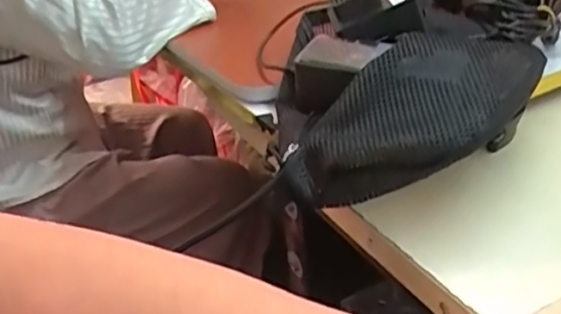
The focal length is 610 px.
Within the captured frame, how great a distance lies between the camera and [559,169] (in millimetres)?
462

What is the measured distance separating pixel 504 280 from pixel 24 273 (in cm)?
31.8

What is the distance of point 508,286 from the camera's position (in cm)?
41.1

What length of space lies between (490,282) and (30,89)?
1.953ft

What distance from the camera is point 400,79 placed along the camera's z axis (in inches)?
16.54

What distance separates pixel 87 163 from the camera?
0.866 meters

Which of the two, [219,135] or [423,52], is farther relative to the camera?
[219,135]

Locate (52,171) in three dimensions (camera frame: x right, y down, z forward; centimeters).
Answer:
(-32.3, 2.1, 86.1)

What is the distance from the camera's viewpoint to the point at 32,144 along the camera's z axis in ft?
2.742

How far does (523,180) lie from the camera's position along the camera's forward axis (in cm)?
45.2

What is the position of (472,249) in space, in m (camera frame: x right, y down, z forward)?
(0.134, 0.065, 0.424)

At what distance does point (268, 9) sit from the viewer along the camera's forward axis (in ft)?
2.409

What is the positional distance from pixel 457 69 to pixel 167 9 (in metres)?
0.319

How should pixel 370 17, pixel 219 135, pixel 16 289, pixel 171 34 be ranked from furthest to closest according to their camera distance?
pixel 219 135 > pixel 171 34 > pixel 370 17 > pixel 16 289

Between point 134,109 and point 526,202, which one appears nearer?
point 526,202

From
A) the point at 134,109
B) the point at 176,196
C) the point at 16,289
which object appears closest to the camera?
the point at 16,289

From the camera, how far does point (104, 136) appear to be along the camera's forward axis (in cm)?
98.5

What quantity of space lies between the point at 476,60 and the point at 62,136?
23.72 inches

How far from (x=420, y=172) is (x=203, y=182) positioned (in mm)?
573

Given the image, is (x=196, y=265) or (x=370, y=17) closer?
(x=196, y=265)

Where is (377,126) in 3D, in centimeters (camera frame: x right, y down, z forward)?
(6.3, -2.0, 39.8)

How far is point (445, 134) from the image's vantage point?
0.381 metres

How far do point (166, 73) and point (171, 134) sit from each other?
127 millimetres
